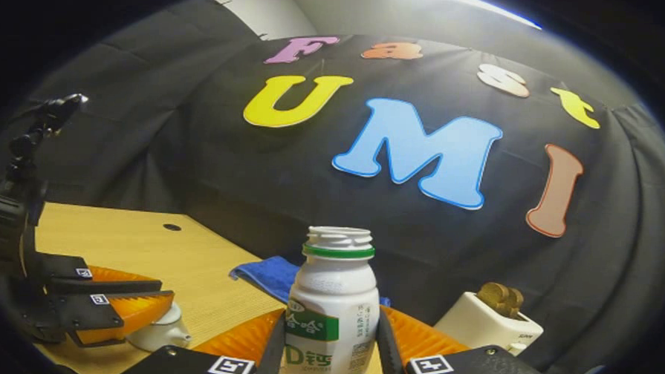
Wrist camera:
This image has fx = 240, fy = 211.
### The spot at (504, 143) to the spot at (254, 222), how far in inches? Answer in JSON.
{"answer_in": 27.4}

### Where in the image can you see a bottle? Answer in JSON.
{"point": [332, 278]}

